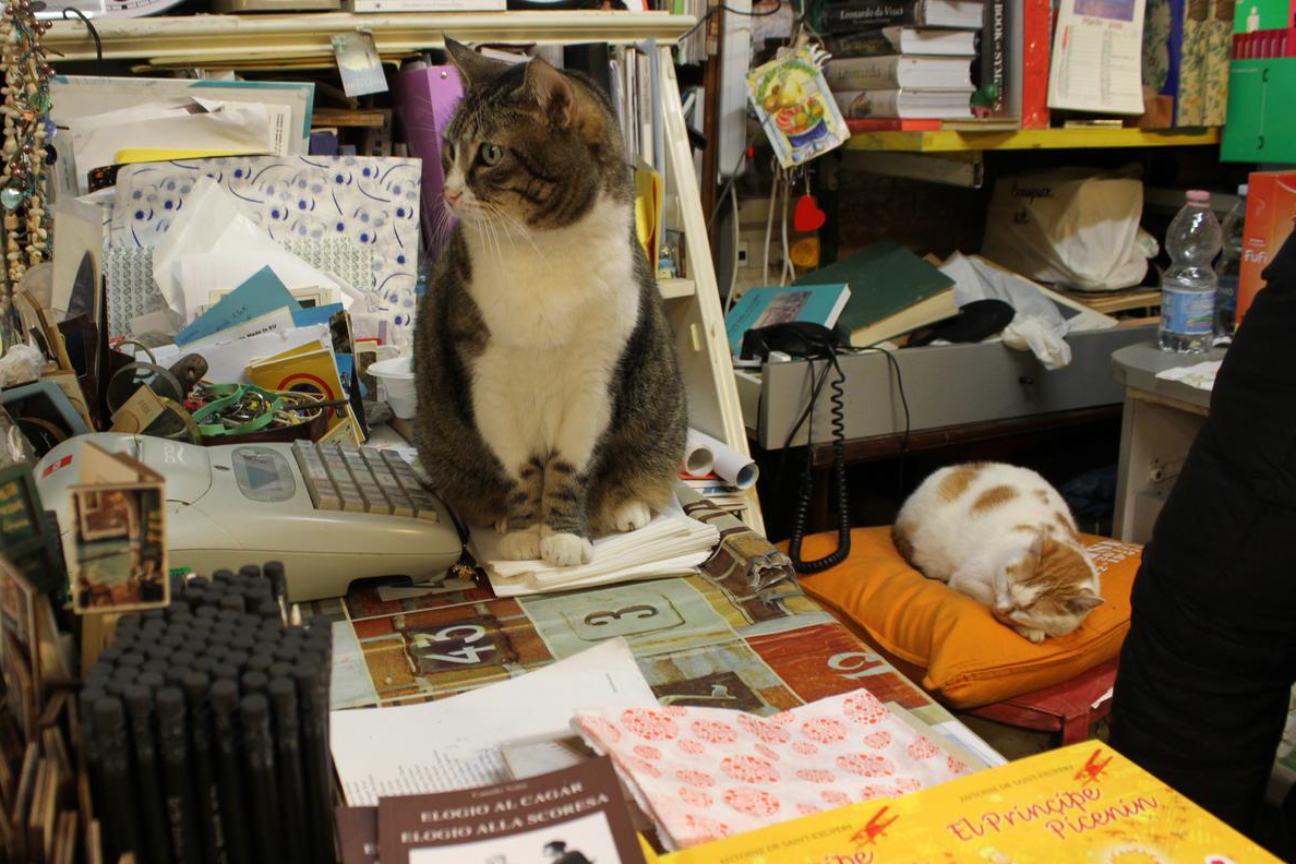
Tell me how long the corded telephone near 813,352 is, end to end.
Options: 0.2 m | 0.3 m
0.3 m
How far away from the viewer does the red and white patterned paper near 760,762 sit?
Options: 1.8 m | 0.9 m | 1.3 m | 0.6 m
0.9 m
